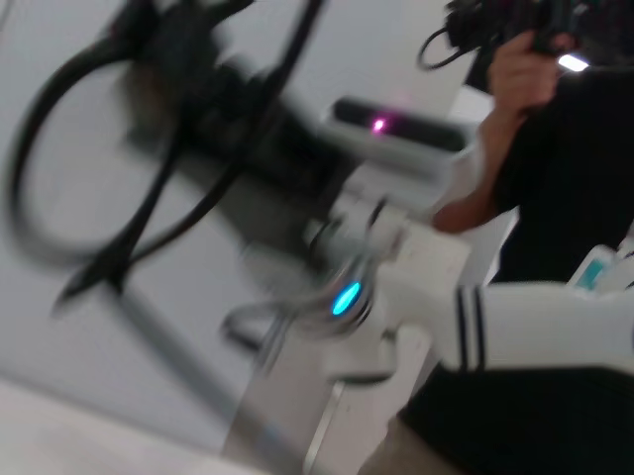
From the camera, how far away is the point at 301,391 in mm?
1368

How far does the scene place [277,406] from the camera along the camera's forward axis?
1.327 meters

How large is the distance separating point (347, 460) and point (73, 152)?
1.056 meters

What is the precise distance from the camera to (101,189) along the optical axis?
78.8 centimetres

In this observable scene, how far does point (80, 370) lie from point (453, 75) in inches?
38.66

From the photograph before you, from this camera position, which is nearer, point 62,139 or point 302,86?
point 62,139

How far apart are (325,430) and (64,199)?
2.965ft

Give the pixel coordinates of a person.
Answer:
(555, 120)

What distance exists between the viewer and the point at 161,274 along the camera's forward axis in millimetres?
888

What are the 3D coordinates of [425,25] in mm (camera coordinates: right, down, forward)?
(247, -462, 1304)

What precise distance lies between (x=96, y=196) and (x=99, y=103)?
11.9 centimetres

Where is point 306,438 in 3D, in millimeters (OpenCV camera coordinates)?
(-9, 461, 1401)

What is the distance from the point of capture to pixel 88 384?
34.69 inches

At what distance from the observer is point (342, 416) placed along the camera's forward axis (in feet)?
4.812

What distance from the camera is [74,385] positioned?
87.0cm

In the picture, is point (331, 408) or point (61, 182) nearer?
point (61, 182)

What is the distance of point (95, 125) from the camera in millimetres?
760

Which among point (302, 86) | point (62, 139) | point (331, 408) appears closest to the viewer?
point (62, 139)
